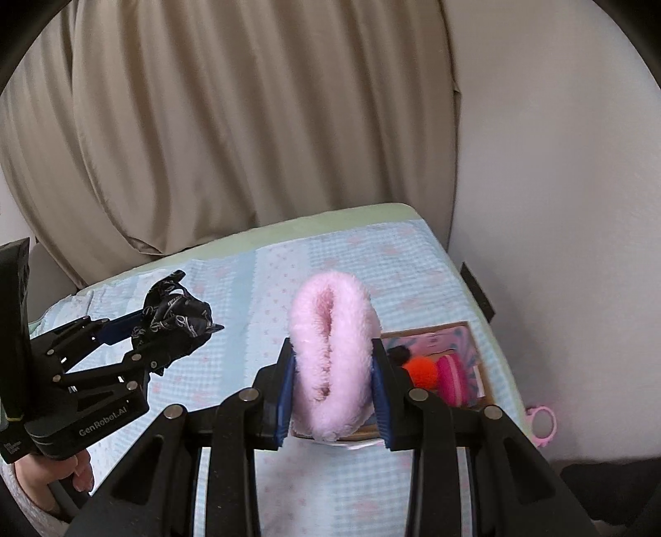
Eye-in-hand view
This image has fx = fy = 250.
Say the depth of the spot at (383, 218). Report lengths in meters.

about 0.824 m

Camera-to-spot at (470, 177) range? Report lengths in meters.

about 0.665 m

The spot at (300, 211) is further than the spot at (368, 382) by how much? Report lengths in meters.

about 0.850 m

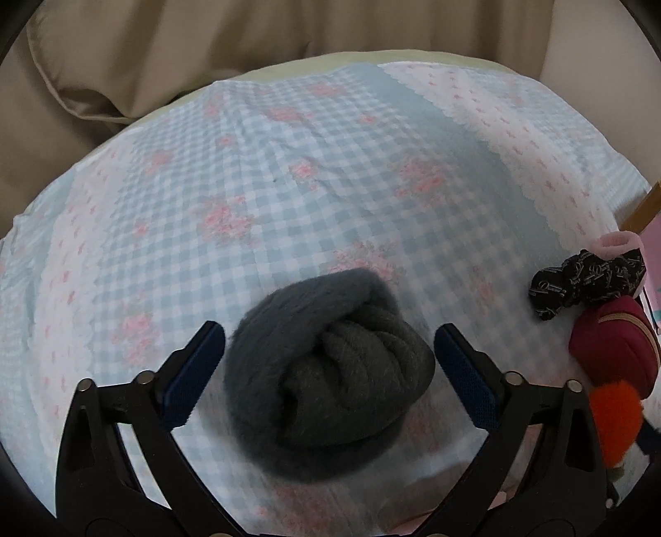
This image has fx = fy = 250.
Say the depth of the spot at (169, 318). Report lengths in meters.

about 0.135 m

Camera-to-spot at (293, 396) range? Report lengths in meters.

about 0.084 m

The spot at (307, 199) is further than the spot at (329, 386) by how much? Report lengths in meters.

about 0.094 m

